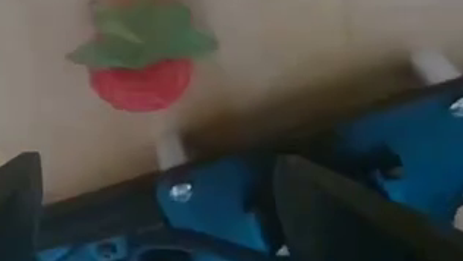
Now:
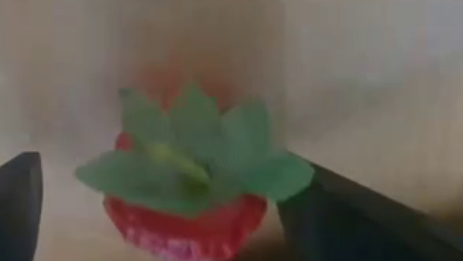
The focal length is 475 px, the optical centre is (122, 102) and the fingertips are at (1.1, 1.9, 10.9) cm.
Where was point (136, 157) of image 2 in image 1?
[106, 43]
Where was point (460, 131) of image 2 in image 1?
[330, 12]
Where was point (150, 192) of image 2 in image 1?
[114, 58]
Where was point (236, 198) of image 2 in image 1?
[170, 59]
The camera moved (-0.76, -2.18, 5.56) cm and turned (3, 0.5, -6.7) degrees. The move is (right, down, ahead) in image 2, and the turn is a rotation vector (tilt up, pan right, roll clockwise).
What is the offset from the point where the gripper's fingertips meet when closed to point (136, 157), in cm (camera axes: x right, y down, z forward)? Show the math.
Match in image 1: (106, 43)
Lens distortion: small
Corrected for the turn = (106, 43) rotated by (-3, -0.5, 6.7) degrees = (107, 66)
Parallax in y = 66 - 157 = -91 px
Pixels from centre = 66 - 102 = -36 px
Depth = (focal length × move down - pixels from centre × move ahead) / parallax = (475 × (-2.18) - (-36) × 5.56) / (-91) = (-1035.5 - (-200.16)) / (-91) = -835.34 / (-91) = 9.2 cm
Right of the camera = (x - centre x) × depth / focal length = (136 - 122) × 9.2 / 475 = 0.3 cm
Down from the camera = (y - centre y) × depth / focal length = (157 - 102) × 9.2 / 475 = 1.1 cm
From the fingertips = (right, down, depth) - fingertips = (0.3, 1.1, 9.2) - (1.1, 1.9, 10.9) = (-0.8, -0.8, -1.7) cm
Between the fingers? maybe
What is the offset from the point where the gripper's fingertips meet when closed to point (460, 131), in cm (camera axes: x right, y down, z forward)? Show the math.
Match in image 1: (330, 12)
Lens distortion: small
Corrected for the turn = (330, 12) rotated by (-3, -0.5, 6.7) degrees = (331, 62)
Parallax in x = 331 - 460 = -129 px
Pixels from centre = 331 - 122 = 209 px
Depth = (focal length × move right - pixels from centre × move ahead) / parallax = (475 × (-0.76) - 209 × 5.56) / (-129) = (-361 - 1162.04) / (-129) = -1523.04 / (-129) = 11.8 cm
Right of the camera = (x - centre x) × depth / focal length = (460 - 122) × 11.8 / 475 = 8.4 cm
Down from the camera = (y - centre y) × depth / focal length = (131 - 102) × 11.8 / 475 = 0.7 cm
From the fingertips = (right, down, depth) - fingertips = (8.4, 0.7, 11.8) - (1.1, 1.9, 10.9) = (7.3, -1.2, 0.9) cm
Between the fingers? no
